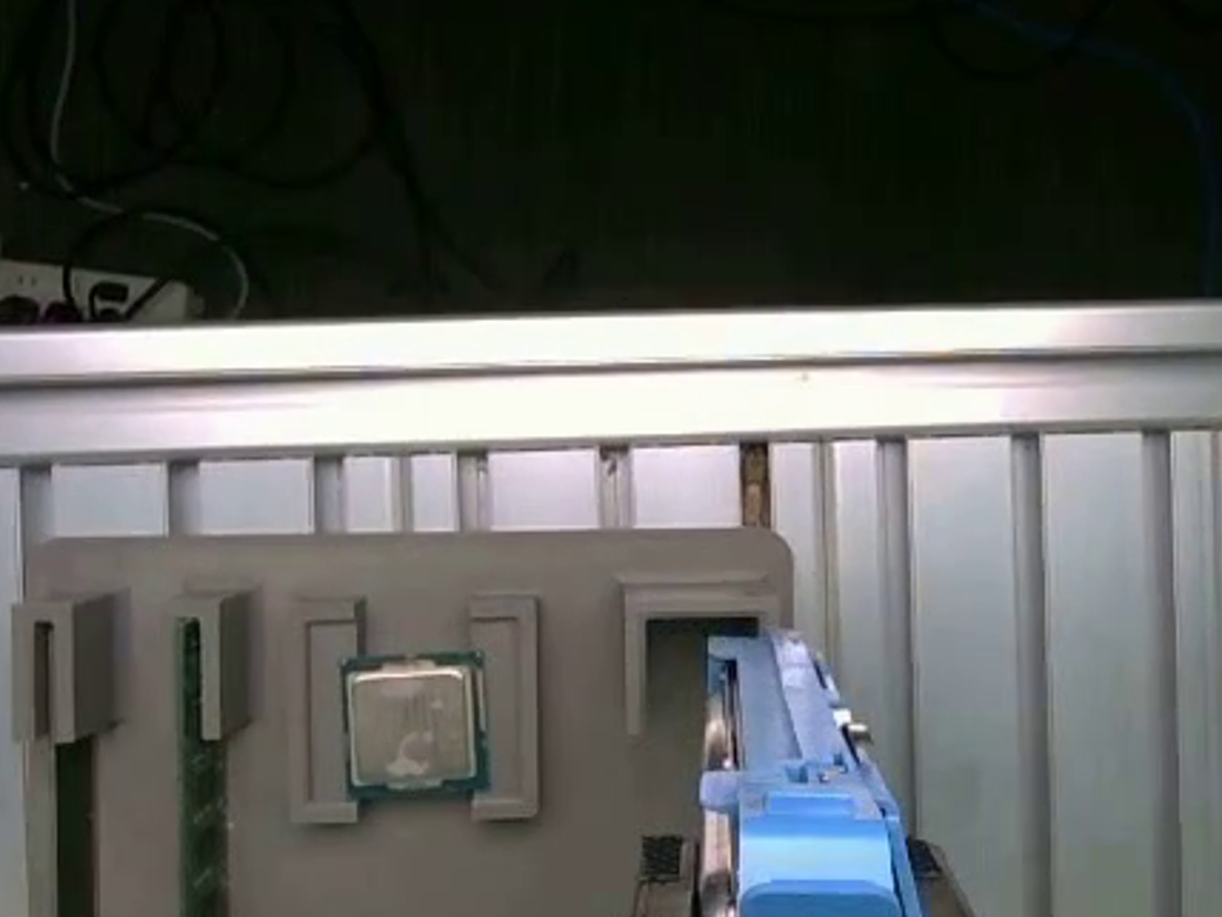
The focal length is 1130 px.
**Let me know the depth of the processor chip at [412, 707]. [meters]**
0.295 m.

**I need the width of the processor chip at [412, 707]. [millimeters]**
35 mm.

